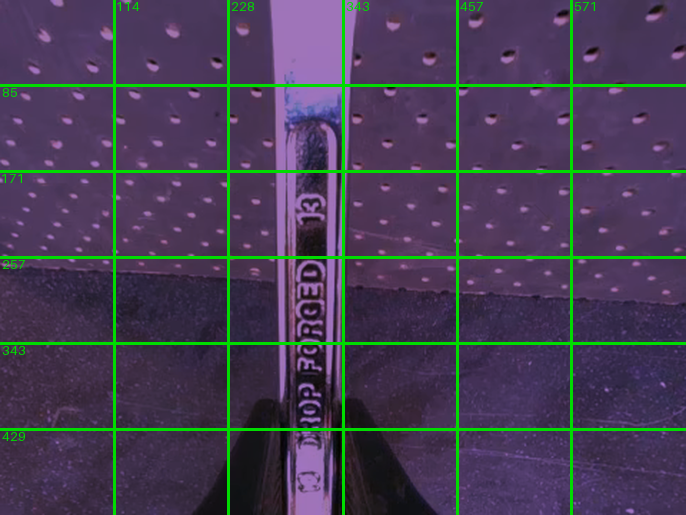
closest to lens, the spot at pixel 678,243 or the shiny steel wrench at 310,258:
The shiny steel wrench at 310,258.
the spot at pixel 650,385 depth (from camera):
10.2 in.
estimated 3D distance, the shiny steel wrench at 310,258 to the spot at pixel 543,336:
9.2 in.
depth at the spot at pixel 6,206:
9.9 in.
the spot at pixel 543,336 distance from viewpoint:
10.8 in.
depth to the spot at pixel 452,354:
10.6 in.
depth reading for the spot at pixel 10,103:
7.5 in.
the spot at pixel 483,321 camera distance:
11.0 in.
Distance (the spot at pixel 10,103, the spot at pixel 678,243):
12.4 in.
